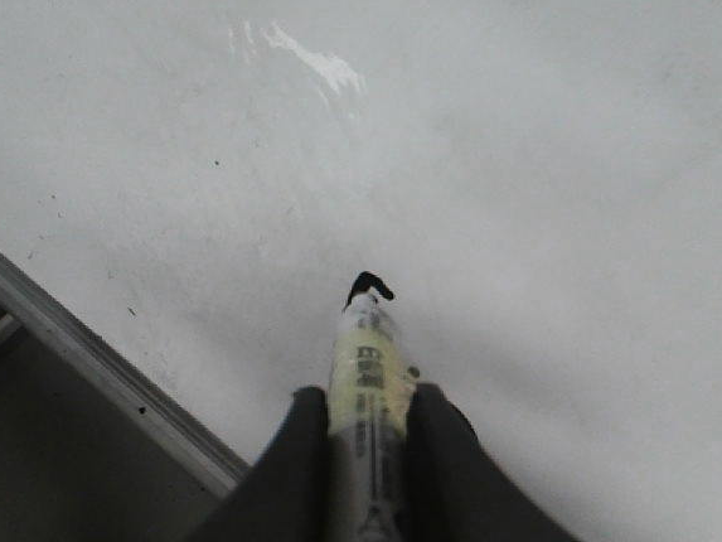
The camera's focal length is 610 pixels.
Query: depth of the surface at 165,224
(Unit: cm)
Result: ~22.8 cm
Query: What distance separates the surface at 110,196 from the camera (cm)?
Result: ~23.9 cm
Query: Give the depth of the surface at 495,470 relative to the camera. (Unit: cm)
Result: ~8.5 cm
